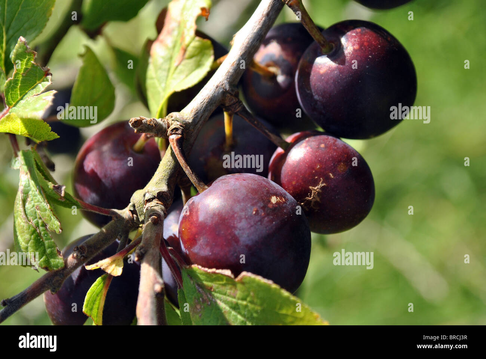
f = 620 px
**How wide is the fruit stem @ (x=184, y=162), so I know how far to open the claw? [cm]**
roughly 0.2 cm

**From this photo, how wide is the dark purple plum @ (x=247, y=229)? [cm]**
roughly 3.1 cm

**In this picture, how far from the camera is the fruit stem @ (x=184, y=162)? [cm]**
roughly 15.0 cm

